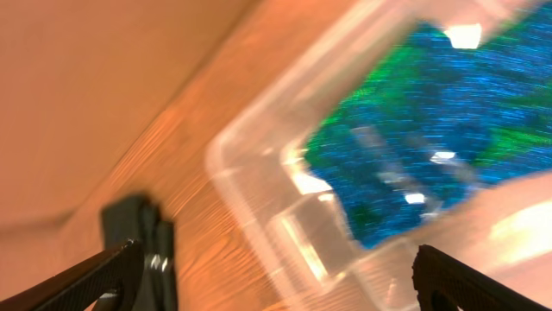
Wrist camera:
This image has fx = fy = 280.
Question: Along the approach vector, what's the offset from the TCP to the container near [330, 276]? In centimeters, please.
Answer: Looking down the gripper's axis, the fingertips are behind the container near [330, 276] by 19.0cm.

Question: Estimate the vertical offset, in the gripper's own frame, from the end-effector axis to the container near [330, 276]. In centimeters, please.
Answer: In the end effector frame, the vertical misalignment between the approach axis and the container near [330, 276] is 23.1cm down.

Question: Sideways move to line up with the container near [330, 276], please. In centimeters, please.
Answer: Centering the tool tip on the container near [330, 276] calls for a sideways translation of 7.0cm to the right.

